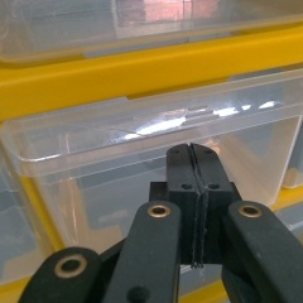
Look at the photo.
What's the camera depth reading for the spot at 49,115, in m? Tell me briefly. Answer: Roughly 0.085m from the viewpoint.
how far is it the spot at 197,150 to the spot at 109,260
I need it in m. Tell me briefly. Answer: Roughly 0.058m in a straight line.
Tell me how far it is between the spot at 28,77 and the spot at 49,115. I need it in m. Tell me briefly. Answer: About 0.013m apart.
